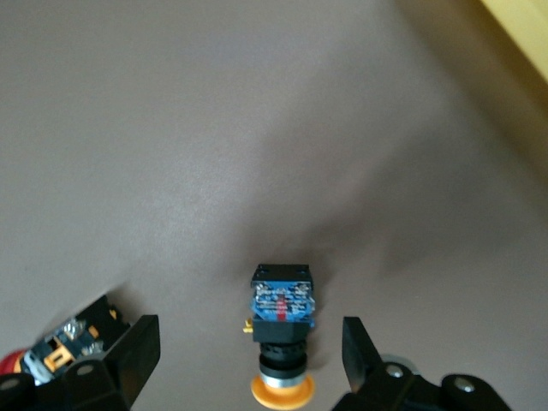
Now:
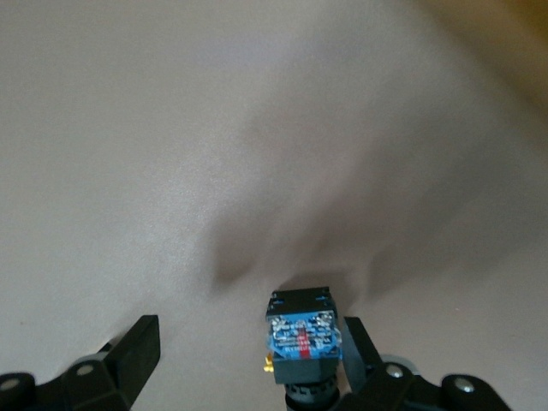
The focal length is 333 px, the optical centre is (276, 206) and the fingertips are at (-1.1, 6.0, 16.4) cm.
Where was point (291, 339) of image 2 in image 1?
[271, 303]
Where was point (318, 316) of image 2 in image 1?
[297, 285]
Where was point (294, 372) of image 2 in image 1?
[270, 333]
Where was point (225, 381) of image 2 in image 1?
[207, 341]
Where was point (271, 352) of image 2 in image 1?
[251, 314]
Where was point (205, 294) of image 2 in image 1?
[199, 259]
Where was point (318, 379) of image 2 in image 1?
[290, 341]
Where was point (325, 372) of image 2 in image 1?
[297, 336]
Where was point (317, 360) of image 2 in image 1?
[291, 324]
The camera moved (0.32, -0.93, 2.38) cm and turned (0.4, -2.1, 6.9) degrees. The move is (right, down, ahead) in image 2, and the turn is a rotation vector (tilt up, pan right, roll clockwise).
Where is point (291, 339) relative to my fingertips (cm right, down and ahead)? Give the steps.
Same point in image 1: (271, 303)
Lens distortion: small
Corrected for the turn = (271, 303) rotated by (-0.4, 2.1, -6.9) degrees = (295, 305)
Disparity in y = 305 - 339 = -34 px
Pixels from centre = 305 - 206 = 99 px
Depth = (focal length * move down - pixels from centre * move ahead) / disparity = (333 * (-0.93) - 99 * 2.38) / (-34) = (-309.69 - 235.62) / (-34) = -545.31 / (-34) = 16.0 cm
Right of the camera = (x - centre x) * depth / focal length = (291 - 276) * 16.0 / 333 = 0.7 cm
Down from the camera = (y - centre y) * depth / focal length = (339 - 206) * 16.0 / 333 = 6.4 cm
From the fingertips = (right, down, depth) - fingertips = (0.7, 6.4, 16.0) - (-1.1, 6.0, 16.4) = (1.8, 0.4, -0.4) cm
Between the fingers? yes
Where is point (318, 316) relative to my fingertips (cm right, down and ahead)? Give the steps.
Same point in image 1: (297, 285)
Lens distortion: small
Corrected for the turn = (297, 285) rotated by (-0.4, 2.1, -6.9) degrees = (319, 284)
Disparity in y = 284 - 316 = -32 px
Pixels from centre = 284 - 206 = 78 px
Depth = (focal length * move down - pixels from centre * move ahead) / disparity = (333 * (-0.93) - 78 * 2.38) / (-32) = (-309.69 - 185.64) / (-32) = -495.33 / (-32) = 15.5 cm
Right of the camera = (x - centre x) * depth / focal length = (318 - 276) * 15.5 / 333 = 2.0 cm
Down from the camera = (y - centre y) * depth / focal length = (316 - 206) * 15.5 / 333 = 5.1 cm
From the fingertips = (right, down, depth) - fingertips = (2.0, 5.1, 15.5) - (-1.1, 6.0, 16.4) = (3.1, -0.9, -0.9) cm
Between the fingers? maybe
